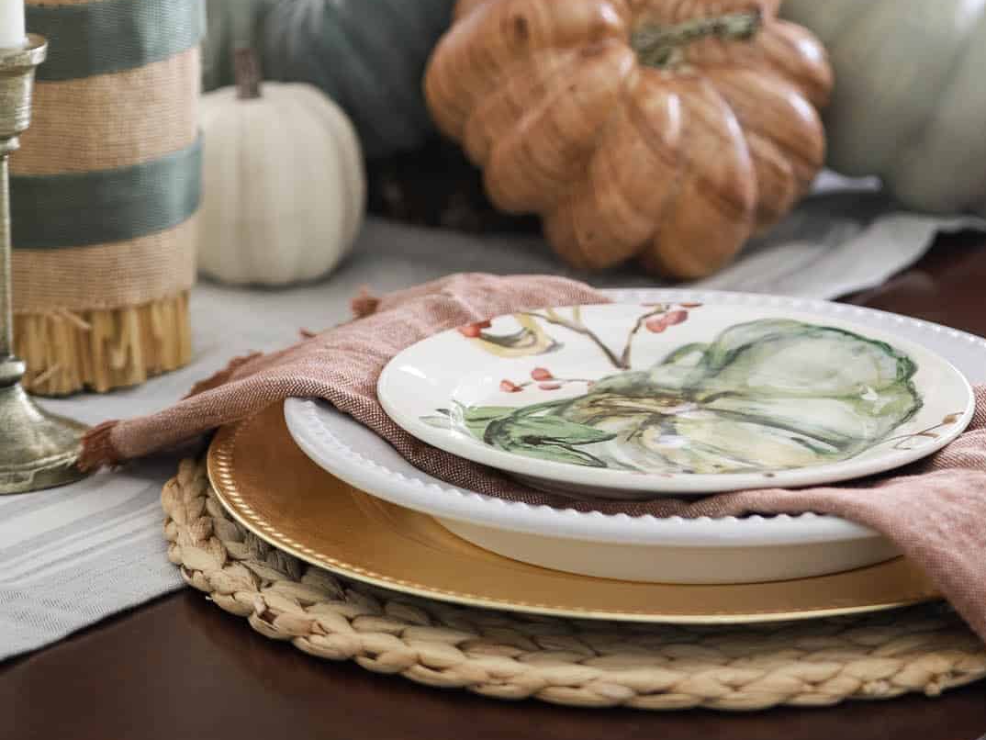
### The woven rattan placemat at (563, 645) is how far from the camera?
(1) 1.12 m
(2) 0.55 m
(1)

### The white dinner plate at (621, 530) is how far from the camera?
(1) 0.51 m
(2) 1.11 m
(2)

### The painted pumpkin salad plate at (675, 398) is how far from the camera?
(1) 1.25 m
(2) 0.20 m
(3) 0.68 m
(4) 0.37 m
(1)

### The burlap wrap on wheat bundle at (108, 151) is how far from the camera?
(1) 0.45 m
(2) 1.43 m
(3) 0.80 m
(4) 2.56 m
(2)

